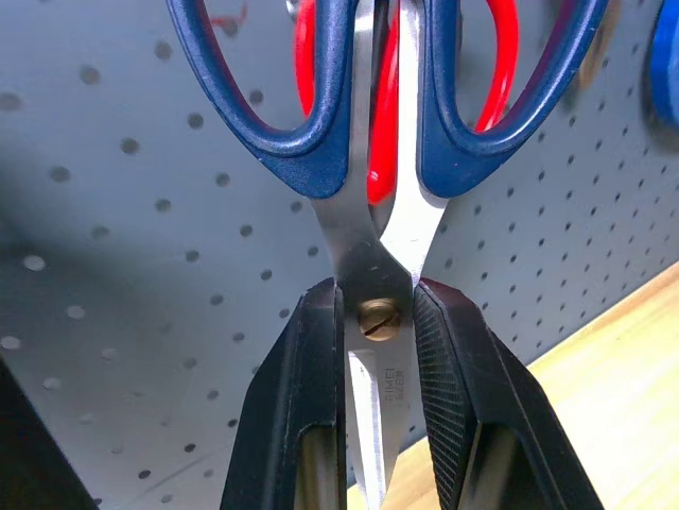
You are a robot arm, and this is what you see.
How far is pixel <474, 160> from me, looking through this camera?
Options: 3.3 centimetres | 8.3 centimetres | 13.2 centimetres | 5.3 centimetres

8.3 centimetres

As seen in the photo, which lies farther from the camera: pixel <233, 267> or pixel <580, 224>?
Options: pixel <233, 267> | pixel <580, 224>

pixel <580, 224>

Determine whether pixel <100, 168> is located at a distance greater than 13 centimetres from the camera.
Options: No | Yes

Yes

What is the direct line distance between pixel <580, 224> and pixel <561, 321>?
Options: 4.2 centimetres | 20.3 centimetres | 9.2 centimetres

9.2 centimetres

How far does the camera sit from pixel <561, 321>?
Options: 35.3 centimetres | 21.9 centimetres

35.3 centimetres

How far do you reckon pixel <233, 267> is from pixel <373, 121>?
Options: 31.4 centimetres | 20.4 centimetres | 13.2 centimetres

13.2 centimetres

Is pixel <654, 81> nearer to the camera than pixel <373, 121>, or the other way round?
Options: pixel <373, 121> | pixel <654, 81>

pixel <373, 121>

